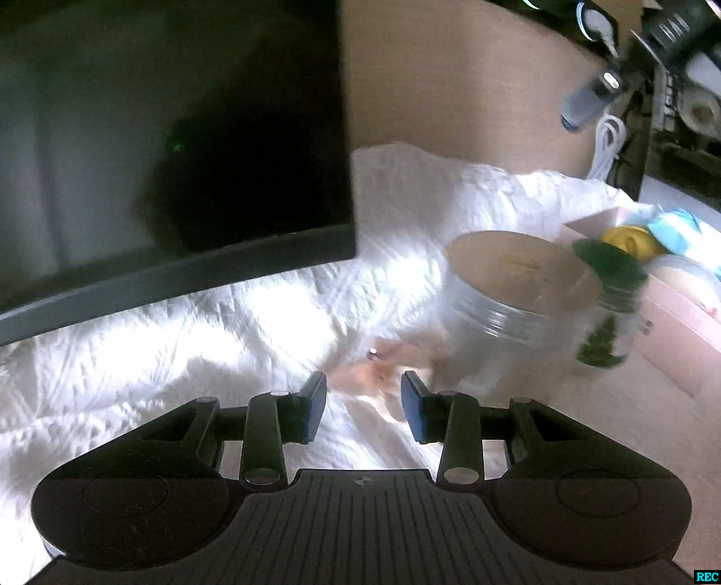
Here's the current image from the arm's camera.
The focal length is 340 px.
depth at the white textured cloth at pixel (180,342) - 18 centimeters.
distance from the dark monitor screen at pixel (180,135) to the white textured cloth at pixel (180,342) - 12 centimeters.
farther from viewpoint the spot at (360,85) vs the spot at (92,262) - The spot at (360,85).
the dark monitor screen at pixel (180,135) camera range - 10 centimeters.
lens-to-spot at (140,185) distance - 11 centimeters.
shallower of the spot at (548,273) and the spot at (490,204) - The spot at (548,273).
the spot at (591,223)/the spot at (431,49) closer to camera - The spot at (431,49).
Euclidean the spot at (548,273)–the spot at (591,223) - 33 centimeters.
